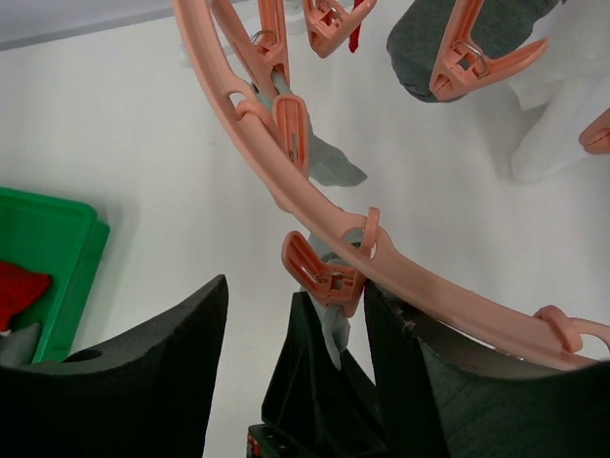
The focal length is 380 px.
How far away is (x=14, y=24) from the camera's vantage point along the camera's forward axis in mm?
648

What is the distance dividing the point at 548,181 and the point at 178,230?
0.49 m

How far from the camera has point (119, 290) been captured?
1.701 feet

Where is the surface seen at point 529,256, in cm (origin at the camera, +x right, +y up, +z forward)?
(27.1, -3.3, 45.7)

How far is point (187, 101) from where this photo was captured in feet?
1.91

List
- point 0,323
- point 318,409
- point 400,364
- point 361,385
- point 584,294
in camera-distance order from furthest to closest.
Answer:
point 0,323
point 584,294
point 361,385
point 318,409
point 400,364

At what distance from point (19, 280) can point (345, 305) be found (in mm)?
535

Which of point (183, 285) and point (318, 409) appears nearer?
point (318, 409)

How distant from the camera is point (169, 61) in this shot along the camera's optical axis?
1.986ft

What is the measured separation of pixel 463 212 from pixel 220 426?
399 mm

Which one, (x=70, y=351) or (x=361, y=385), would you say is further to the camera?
(x=70, y=351)

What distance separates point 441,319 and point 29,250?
62.4 centimetres

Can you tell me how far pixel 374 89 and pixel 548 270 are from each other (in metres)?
0.33

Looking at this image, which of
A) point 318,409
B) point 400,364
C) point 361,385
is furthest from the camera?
point 361,385

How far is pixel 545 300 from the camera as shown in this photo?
1.452ft

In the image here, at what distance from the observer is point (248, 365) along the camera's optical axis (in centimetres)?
47.0

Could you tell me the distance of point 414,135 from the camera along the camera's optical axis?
0.52 metres

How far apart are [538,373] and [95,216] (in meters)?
0.53

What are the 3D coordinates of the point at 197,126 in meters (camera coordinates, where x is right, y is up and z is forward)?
(-0.159, 0.152, 0.567)

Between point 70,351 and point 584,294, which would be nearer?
point 584,294

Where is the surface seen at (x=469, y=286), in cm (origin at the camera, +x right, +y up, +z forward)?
(19.9, -6.9, 45.8)

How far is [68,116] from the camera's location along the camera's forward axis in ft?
1.99

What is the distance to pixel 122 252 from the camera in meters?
0.53
